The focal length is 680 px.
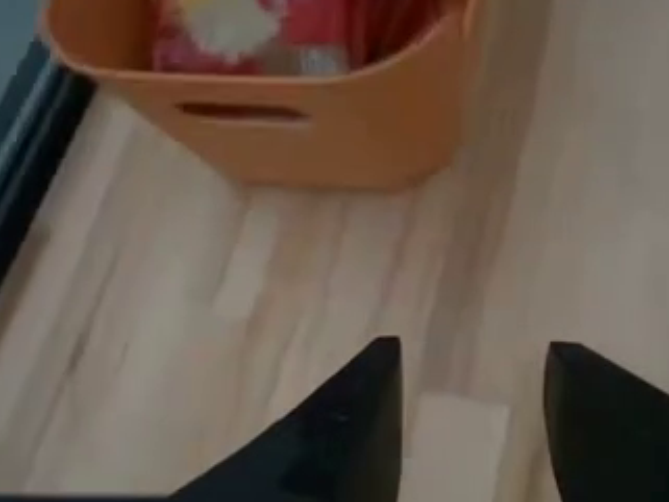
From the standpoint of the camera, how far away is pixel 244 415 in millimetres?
308

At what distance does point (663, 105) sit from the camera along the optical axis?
0.309 metres

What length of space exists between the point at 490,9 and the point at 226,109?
0.157 meters

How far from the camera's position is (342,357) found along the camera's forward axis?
1.005 feet

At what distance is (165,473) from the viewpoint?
0.308 meters

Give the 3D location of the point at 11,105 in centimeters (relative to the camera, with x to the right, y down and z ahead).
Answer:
(-19.5, -8.9, 43.8)

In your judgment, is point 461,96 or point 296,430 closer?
point 296,430

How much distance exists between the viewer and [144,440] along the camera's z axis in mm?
316

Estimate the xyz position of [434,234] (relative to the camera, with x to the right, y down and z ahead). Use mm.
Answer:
(48, -8, 316)

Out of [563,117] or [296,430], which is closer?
[296,430]

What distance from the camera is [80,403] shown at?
13.09 inches

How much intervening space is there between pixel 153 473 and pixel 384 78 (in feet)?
0.652

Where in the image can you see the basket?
[271, 73]

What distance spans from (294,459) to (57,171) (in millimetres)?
373

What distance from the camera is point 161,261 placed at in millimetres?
354

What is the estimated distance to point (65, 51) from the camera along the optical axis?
11.59 inches

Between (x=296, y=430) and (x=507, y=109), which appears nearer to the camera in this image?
(x=296, y=430)

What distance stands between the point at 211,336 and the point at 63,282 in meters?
0.090
